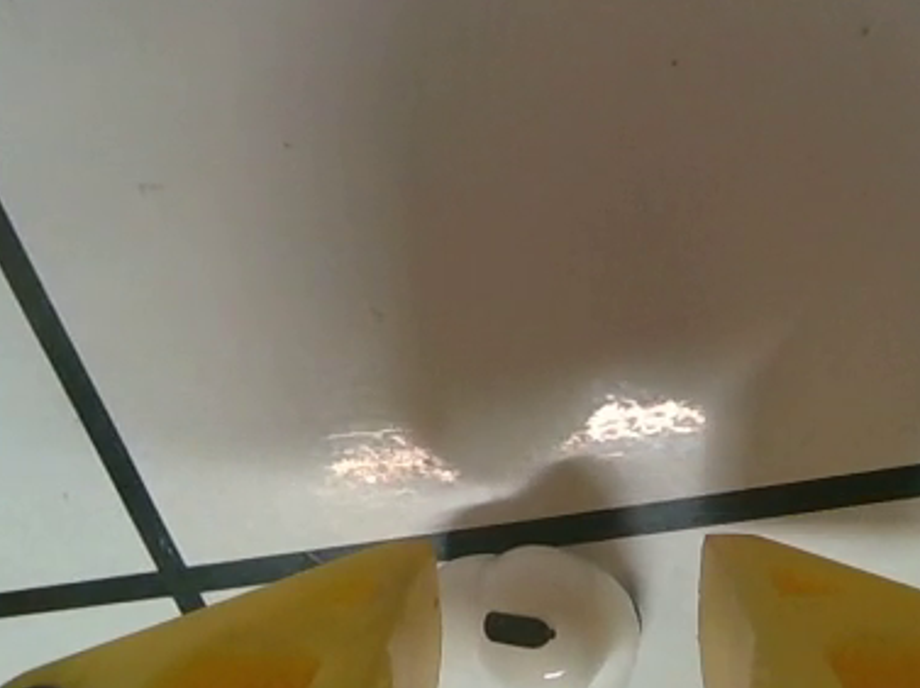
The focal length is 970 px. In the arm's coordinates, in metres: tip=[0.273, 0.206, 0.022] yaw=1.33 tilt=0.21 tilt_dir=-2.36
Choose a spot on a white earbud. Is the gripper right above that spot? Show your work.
White earbud: at (557, 625)
Going straight down, the gripper lands at: (586, 516)
Offset right in the picture ≈ -0.003 m
Offset up in the picture ≈ -0.010 m
Picture right, in the arm's axes = (cos(yaw), sin(yaw)) = (cos(1.33), sin(1.33)) = (0.238, 0.971)
Picture up, in the arm's axes = (-sin(yaw), cos(yaw)) = (-0.971, 0.238)
Move = offset right × picture right + offset up × picture up = -0.003 × (0.238, 0.971) + (-0.010) × (-0.971, 0.238) = (0.009, -0.005) m
Goal = tip + move = (0.273, 0.206) + (0.009, -0.005) = (0.282, 0.201) m
Length of the move = √(0.009² + (-0.005)²) = 0.010 m
Lined up (within 0.02 m)? 0.010 < 0.02, so yes
